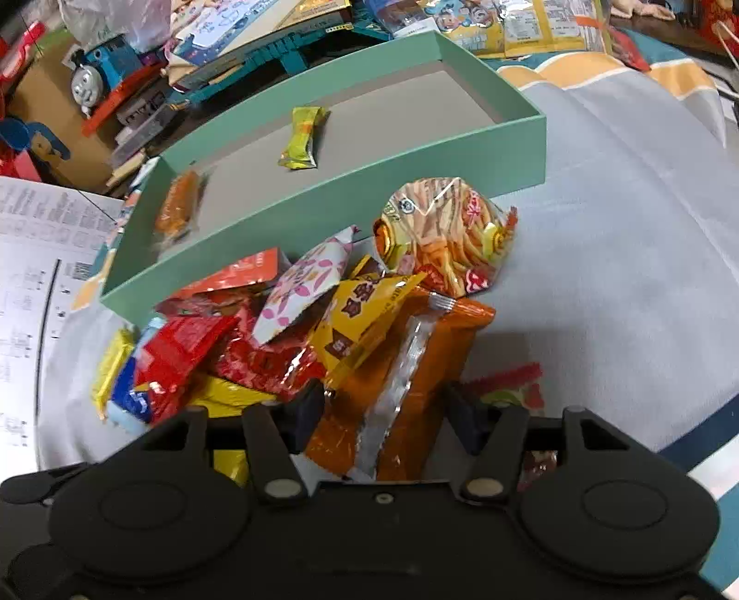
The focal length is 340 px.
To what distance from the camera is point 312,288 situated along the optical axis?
0.166m

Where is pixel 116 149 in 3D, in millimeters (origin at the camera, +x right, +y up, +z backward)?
(-598, 352, -538)

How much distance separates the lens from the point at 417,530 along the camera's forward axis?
0.046 m

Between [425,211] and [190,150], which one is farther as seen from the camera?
[190,150]

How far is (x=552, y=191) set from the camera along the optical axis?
212mm

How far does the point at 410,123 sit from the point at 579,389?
0.269m

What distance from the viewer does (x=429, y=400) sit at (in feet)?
0.442

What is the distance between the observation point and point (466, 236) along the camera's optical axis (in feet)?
0.500

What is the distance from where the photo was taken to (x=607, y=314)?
163 millimetres

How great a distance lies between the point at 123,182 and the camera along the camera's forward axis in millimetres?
573

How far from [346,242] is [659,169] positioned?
25.3cm

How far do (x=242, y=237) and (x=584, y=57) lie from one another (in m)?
0.404

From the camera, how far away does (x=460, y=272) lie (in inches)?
6.15

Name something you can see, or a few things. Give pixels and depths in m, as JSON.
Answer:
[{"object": "orange pack", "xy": [419, 372], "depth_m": 0.137}, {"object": "round noodle snack", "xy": [446, 236], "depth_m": 0.155}]

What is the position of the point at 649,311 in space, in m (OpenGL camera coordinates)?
(0.153, -0.003, -0.154)

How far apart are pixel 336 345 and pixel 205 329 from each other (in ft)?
0.371

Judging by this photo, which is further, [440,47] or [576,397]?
[440,47]

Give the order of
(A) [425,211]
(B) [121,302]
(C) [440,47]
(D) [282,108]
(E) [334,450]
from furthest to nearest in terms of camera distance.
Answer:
(D) [282,108]
(C) [440,47]
(B) [121,302]
(A) [425,211]
(E) [334,450]
